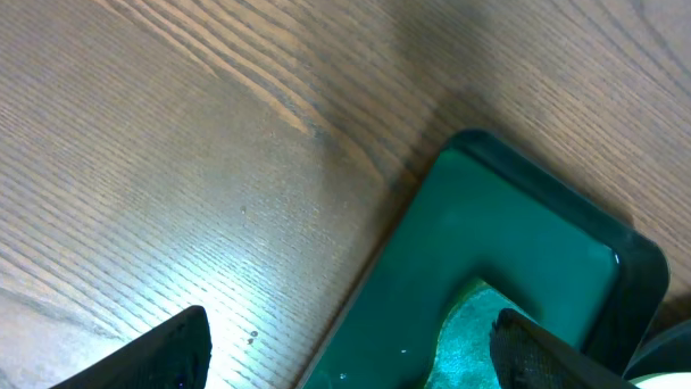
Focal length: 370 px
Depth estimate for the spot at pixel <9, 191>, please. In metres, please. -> About 0.240 metres.
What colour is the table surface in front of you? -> Brown
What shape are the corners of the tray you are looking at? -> Rounded
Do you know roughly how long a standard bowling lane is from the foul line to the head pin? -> It is about 18.3 metres, or 60 feet, long.
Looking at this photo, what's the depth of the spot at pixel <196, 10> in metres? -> 0.256 metres or so.
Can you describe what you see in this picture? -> I see a dark green tray holding a green, sponge-like item on a wood-grain surface, with part of something white at the lower right and my two black gripper fingers at the bottom edge.
